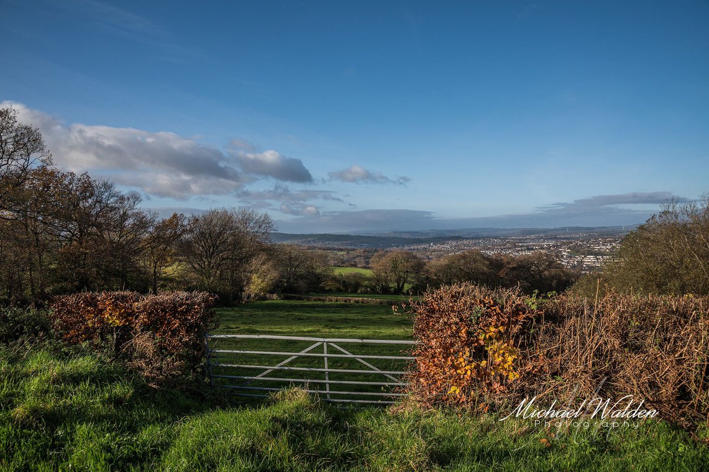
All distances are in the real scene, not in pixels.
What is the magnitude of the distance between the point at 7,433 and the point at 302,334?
16.7m

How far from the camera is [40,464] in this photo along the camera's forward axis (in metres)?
3.46

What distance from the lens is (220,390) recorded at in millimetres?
7547

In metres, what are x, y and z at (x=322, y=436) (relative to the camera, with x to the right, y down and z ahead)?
(-0.40, 2.47, 4.23)

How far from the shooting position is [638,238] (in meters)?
24.0

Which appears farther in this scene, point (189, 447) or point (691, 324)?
point (691, 324)

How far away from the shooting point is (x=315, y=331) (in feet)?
68.8

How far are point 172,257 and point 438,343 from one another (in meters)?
34.0

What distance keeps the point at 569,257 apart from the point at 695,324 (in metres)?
48.8

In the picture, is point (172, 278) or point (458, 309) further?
point (172, 278)

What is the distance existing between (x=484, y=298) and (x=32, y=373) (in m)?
7.01

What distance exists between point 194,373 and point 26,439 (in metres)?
3.43

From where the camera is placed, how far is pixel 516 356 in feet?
16.5

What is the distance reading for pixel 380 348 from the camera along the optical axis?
17047 mm

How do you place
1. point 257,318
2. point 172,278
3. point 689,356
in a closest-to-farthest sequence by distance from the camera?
point 689,356, point 257,318, point 172,278

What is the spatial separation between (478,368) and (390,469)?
2315 mm

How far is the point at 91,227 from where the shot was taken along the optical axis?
24094 mm

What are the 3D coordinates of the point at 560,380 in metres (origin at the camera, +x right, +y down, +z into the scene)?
(2.92, 2.05, 4.86)

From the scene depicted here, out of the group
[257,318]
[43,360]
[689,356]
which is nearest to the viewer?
[689,356]

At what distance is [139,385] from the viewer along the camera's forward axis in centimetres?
579

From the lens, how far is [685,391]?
468cm

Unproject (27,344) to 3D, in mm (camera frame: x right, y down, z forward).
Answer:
(-6642, 2214, 6977)

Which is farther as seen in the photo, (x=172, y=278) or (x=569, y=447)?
(x=172, y=278)
